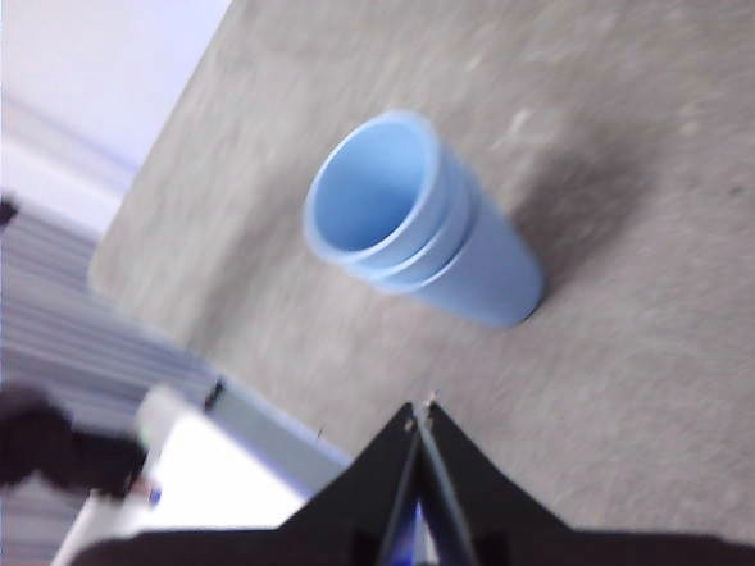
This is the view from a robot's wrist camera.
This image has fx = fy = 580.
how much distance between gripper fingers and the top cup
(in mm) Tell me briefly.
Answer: Something like 221 millimetres.
